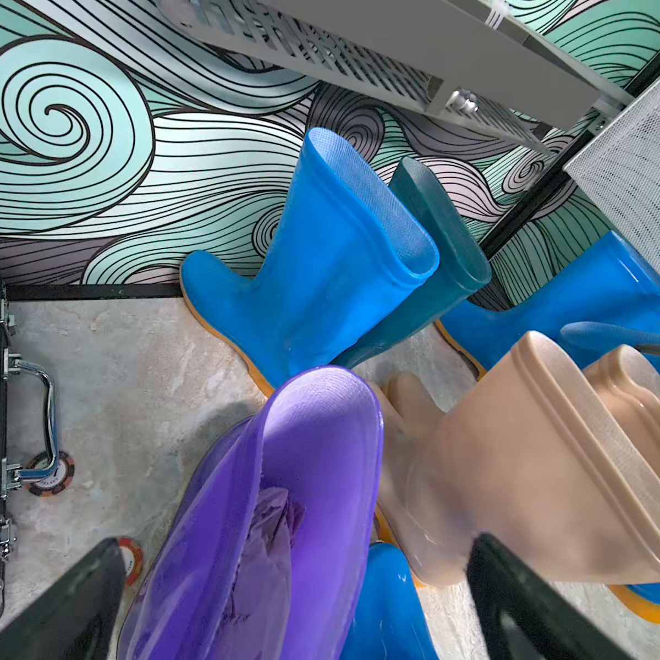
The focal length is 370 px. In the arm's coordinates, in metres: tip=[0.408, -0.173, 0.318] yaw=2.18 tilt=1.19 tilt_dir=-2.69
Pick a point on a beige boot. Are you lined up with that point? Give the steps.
Beige boot: at (526, 466)
Spot straight below the gripper: (175, 622)
Offset right in the picture ≈ 0.227 m
Offset up in the picture ≈ 0.088 m
Picture right, in the arm's axes = (cos(yaw), sin(yaw)) = (cos(2.18), sin(2.18)) = (-0.572, 0.820)
Picture up, in the arm's axes = (-sin(yaw), cos(yaw)) = (-0.820, -0.572)
Move = offset right × picture right + offset up × picture up = 0.227 × (-0.572, 0.820) + 0.088 × (-0.820, -0.572) = (-0.202, 0.136) m
New position = tip + move = (0.408, -0.173) + (-0.202, 0.136) = (0.206, -0.037) m
Distance to move = √((-0.202)² + 0.136²) = 0.244 m
Lined up (within 0.02 m)? 0.244 ≥ 0.02, so no
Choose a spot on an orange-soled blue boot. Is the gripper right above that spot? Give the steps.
Orange-soled blue boot: at (353, 253)
Spot straight below the gripper: (175, 622)
Offset right in the picture ≈ 0.075 m
Offset up in the picture ≈ 0.222 m
Picture right, in the arm's axes = (cos(yaw), sin(yaw)) = (cos(2.18), sin(2.18)) = (-0.572, 0.820)
Picture up, in the arm's axes = (-sin(yaw), cos(yaw)) = (-0.820, -0.572)
Move = offset right × picture right + offset up × picture up = 0.075 × (-0.572, 0.820) + 0.222 × (-0.820, -0.572) = (-0.225, -0.065) m
New position = tip + move = (0.408, -0.173) + (-0.225, -0.065) = (0.183, -0.238) m
Distance to move = √((-0.225)² + (-0.065)²) = 0.234 m
Lined up (within 0.02 m)? 0.234 ≥ 0.02, so no
